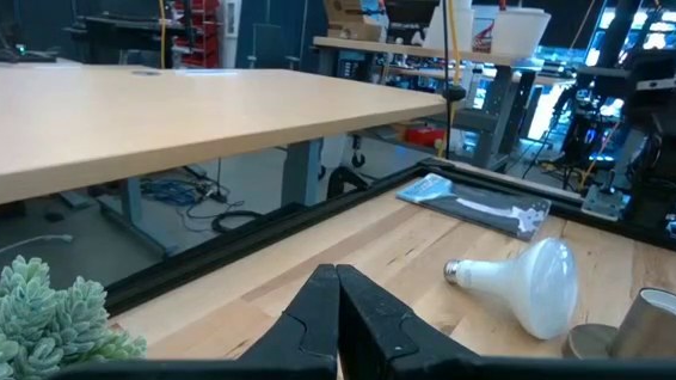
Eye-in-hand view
> left shift needed to align gripper with the plant at pixel (8, 329)?
Yep
> Is the bulb at pixel (534, 280) left or right of the robot hand? Answer in a sentence.
The bulb at pixel (534, 280) is positioned to the gripper's right.
> in gripper-cam coordinates, is the plant at pixel (8, 329) an up move or a down move? Answer in a sentence.
From the wrist cam's viewpoint, getting the tool on the plant at pixel (8, 329) means going down.
> Would a 10 cm advance of the TCP along its approach vector fall short of the bulb at pixel (534, 280)?
Yep
> gripper pushed 6 cm where it points... still short of the plant at pixel (8, 329)?
Nope
